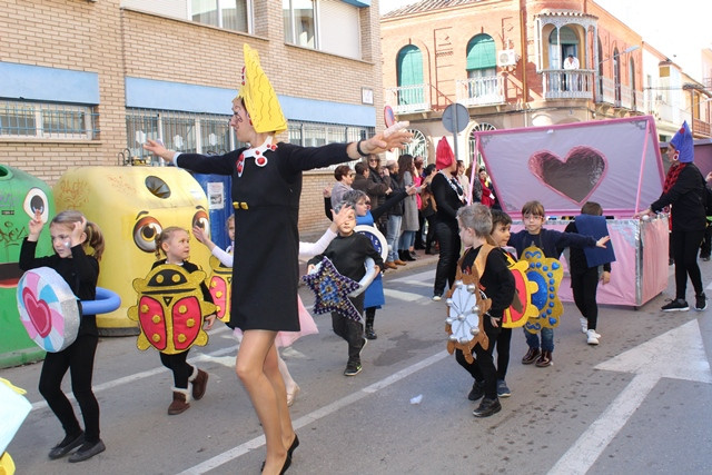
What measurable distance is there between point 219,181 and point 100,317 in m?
3.72

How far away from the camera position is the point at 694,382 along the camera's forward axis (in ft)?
17.6

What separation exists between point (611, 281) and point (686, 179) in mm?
1390

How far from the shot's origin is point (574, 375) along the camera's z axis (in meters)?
5.69

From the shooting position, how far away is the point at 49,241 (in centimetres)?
700

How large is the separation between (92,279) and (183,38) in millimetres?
9684

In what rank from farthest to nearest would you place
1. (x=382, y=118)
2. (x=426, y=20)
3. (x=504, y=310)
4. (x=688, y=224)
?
(x=426, y=20) → (x=382, y=118) → (x=688, y=224) → (x=504, y=310)

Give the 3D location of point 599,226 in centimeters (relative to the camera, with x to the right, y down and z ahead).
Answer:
(238, -11, 700)

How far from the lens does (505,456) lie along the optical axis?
4.09 metres

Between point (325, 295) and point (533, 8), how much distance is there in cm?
2617

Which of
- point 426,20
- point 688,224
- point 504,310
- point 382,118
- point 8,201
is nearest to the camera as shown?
point 504,310

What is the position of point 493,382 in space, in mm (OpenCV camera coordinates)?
(926, 974, 4816)

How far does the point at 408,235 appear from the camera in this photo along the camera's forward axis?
13.3 metres

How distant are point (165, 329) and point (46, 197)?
2.88 m

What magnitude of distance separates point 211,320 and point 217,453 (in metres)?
0.98

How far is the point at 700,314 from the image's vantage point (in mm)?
7836

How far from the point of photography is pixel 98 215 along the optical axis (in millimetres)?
7742

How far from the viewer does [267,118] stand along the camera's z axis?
148 inches

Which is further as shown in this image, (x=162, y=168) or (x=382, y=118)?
(x=382, y=118)

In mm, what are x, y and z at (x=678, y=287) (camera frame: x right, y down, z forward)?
(3640, 566, 8078)

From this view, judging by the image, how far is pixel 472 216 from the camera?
16.0ft

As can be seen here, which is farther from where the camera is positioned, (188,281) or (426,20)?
(426,20)

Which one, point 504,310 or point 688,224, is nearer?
point 504,310
